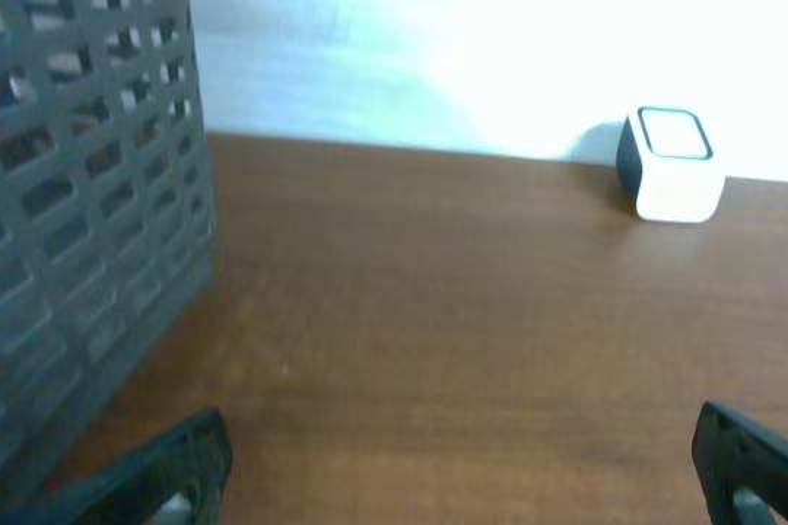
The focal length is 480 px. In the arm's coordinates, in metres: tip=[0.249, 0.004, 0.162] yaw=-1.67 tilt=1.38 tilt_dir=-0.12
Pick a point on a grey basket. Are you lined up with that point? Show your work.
Grey basket: at (105, 199)
Going straight down, the gripper lands: below the picture
Error right in the picture ≈ -0.183 m
Error up in the picture ≈ 0.160 m
Picture right, in the arm's axes = (cos(yaw), sin(yaw)) = (cos(-1.67), sin(-1.67)) = (-0.099, -0.995)
Picture up, in the arm's axes = (-sin(yaw), cos(yaw)) = (0.995, -0.099)
Move = error right × picture right + error up × picture up = -0.183 × (-0.099, -0.995) + 0.160 × (0.995, -0.099) = (0.177, 0.166) m
Goal = tip + move = (0.249, 0.004) + (0.177, 0.166) = (0.426, 0.170) m
Length of the move = √(0.177² + 0.166²) = 0.243 m
Lined up (within 0.02 m)? 0.243 ≥ 0.02, so no
